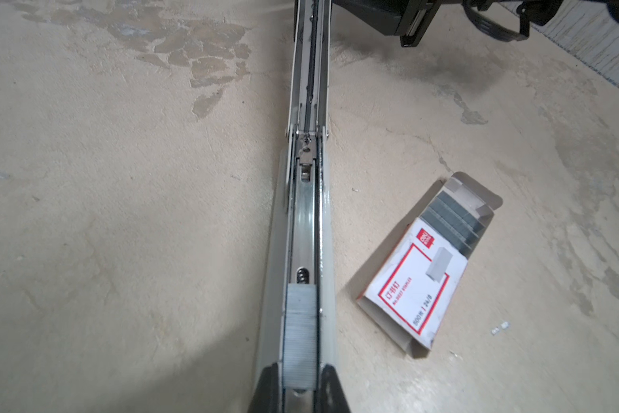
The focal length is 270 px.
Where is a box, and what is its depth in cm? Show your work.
Position in the image: (405, 299)
Opposite edges: (401, 238), (460, 279)
Size in the image = sqrt((460 - 401)^2 + (279 - 238)^2) = 72 px
Physical size ≈ 4.0 cm
Depth = focal length * physical size / size in the image = 270 * 4.0 / 72 = 15.0 cm
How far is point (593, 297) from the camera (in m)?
0.187
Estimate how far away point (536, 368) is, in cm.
15.3
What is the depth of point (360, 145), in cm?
20.4
